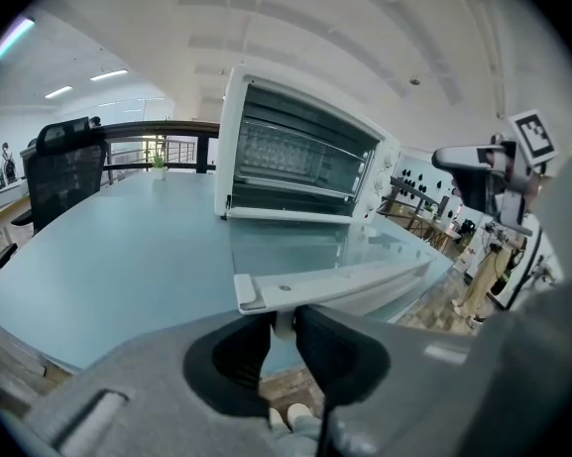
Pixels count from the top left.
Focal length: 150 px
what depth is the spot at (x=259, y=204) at 0.303 m from the camera.
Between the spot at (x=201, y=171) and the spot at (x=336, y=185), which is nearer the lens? The spot at (x=336, y=185) sits closer.
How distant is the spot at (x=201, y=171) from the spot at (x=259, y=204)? 0.630 m
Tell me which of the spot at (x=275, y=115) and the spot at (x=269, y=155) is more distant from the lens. That's the spot at (x=269, y=155).
